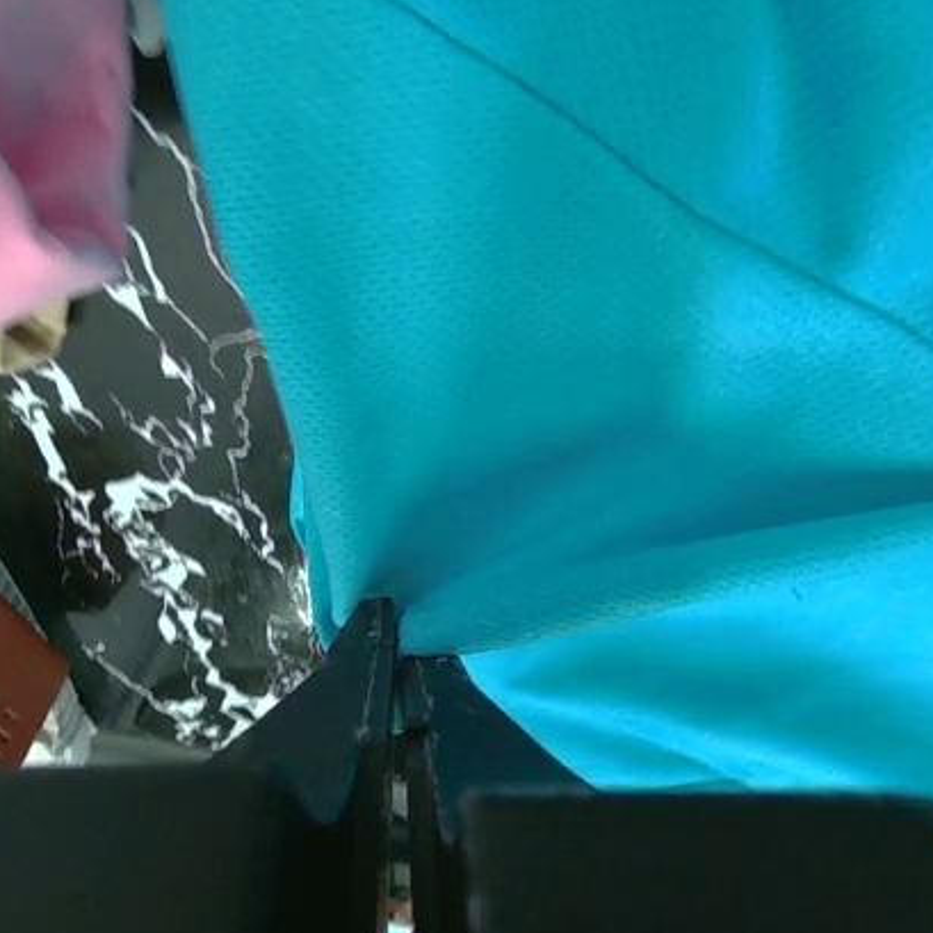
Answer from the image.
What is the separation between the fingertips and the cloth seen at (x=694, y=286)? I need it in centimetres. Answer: About 7.4cm
